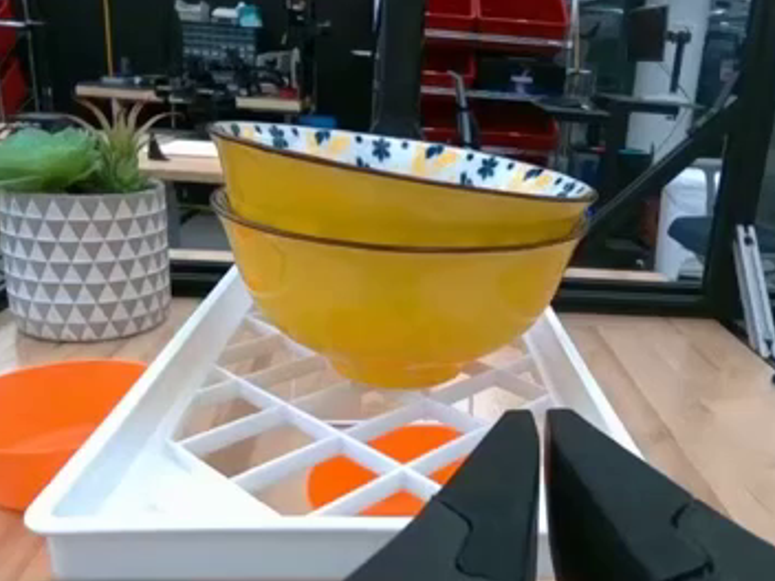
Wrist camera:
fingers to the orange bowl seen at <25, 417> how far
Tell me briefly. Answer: About 43.2cm.
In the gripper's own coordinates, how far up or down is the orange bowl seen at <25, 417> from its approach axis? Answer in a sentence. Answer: The gripper should go 14.5cm down.
